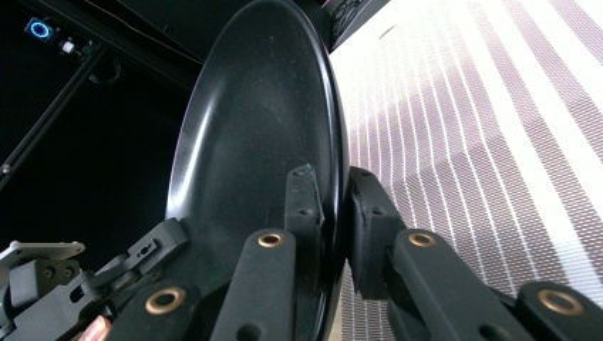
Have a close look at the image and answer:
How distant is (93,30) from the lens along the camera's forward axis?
4.547 ft

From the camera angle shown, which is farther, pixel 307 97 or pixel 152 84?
pixel 152 84

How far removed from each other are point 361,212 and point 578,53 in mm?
215

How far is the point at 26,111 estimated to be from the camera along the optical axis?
4.210ft

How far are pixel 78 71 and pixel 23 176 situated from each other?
50.5cm

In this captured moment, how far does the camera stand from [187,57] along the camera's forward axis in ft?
5.337

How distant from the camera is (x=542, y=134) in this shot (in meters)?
0.190

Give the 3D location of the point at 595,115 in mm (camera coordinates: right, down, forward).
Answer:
(166, -31, 173)

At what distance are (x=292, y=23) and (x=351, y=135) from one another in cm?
20.7

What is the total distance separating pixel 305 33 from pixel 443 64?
20.8cm

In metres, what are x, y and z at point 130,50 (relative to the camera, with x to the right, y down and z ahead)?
(-0.827, -0.589, 1.491)

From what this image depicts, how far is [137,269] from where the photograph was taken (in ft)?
0.714

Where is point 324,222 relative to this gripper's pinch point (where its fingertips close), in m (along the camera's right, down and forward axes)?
(-0.002, 0.007, -0.023)

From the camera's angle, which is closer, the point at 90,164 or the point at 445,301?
the point at 445,301

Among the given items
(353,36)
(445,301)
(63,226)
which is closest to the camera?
(445,301)

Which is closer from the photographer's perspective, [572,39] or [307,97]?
[307,97]

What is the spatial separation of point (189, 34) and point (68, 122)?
740mm

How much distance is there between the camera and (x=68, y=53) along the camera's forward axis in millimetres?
1379

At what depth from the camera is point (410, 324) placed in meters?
0.066

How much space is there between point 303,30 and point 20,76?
1.679 metres

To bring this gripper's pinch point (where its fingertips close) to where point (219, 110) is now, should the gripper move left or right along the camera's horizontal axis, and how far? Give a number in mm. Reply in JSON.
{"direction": "left", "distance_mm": 72}

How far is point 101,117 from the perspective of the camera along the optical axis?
1.445 meters

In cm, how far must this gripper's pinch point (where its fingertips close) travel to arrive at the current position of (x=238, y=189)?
10.9

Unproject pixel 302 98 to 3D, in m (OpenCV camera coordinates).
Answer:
(0.001, -0.038, 0.161)

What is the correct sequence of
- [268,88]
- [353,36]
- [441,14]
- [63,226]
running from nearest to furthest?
1. [268,88]
2. [441,14]
3. [353,36]
4. [63,226]

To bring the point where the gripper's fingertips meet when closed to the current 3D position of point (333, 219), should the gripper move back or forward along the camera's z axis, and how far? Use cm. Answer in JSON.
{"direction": "back", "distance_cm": 2.4}

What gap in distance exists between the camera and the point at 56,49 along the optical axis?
135.9 centimetres
